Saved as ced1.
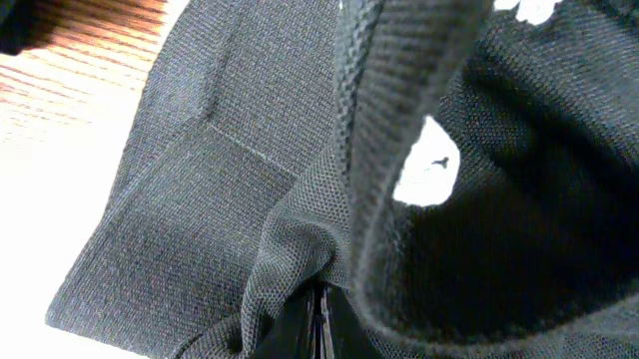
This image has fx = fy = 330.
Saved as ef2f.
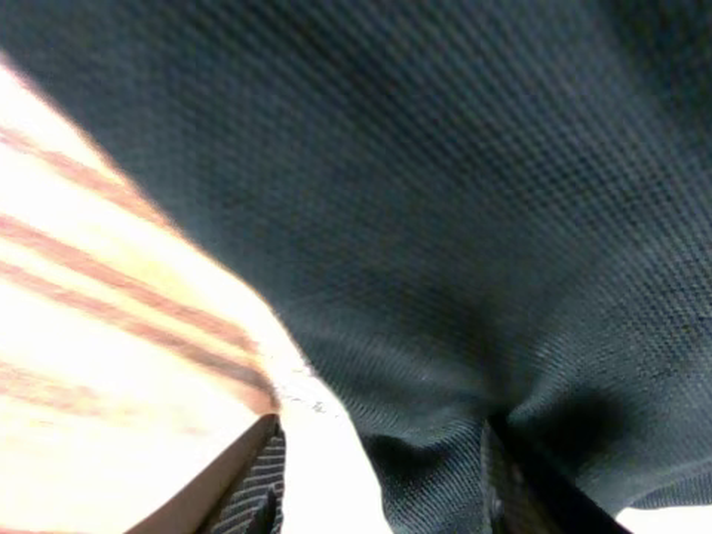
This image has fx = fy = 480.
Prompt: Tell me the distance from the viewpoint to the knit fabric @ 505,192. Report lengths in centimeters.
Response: ~5.4 centimetres

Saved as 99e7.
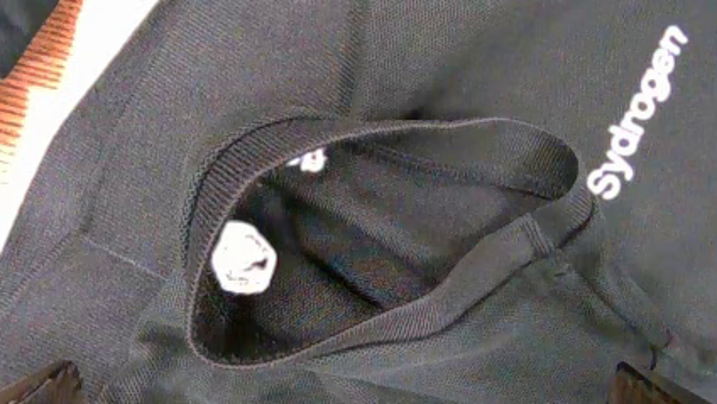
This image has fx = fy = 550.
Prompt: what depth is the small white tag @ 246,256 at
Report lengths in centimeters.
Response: ~13.7 centimetres

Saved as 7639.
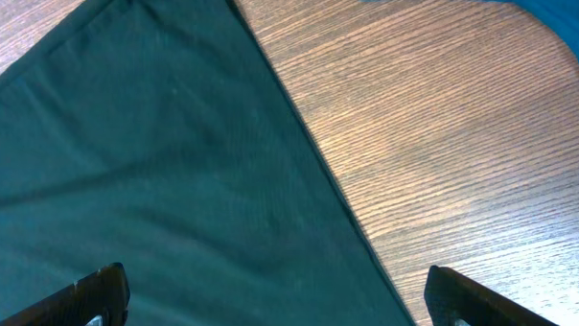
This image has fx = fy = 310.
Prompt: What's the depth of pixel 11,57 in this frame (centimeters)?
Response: ~26.7 centimetres

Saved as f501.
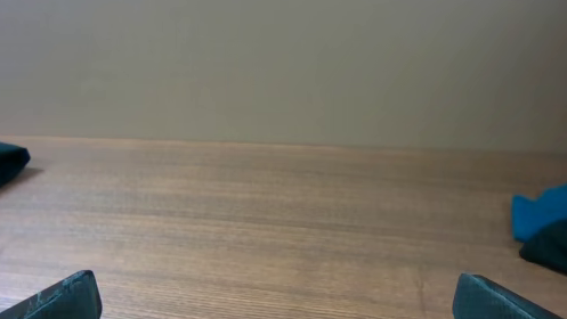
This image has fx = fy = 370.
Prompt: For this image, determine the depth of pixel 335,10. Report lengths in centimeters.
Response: ~52.8 centimetres

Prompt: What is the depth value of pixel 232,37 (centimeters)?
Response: ~56.7 centimetres

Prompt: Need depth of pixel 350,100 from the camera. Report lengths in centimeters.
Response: ~58.6 centimetres

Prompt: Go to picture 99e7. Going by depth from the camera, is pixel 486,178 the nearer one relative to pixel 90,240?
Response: no

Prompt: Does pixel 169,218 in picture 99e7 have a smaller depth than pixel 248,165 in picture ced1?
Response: no

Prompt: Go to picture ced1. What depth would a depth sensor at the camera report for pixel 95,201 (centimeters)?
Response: ~10.8 centimetres

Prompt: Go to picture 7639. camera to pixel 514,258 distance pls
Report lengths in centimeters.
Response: ~20.5 centimetres

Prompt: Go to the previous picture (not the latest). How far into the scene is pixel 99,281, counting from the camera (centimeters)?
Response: ~7.8 centimetres

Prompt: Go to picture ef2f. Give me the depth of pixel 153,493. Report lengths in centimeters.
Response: ~12.4 centimetres

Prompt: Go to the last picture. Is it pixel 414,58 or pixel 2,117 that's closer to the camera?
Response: pixel 414,58

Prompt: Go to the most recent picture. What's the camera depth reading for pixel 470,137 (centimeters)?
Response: ~58.5 centimetres

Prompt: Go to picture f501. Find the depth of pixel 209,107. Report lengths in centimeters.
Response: ~62.9 centimetres

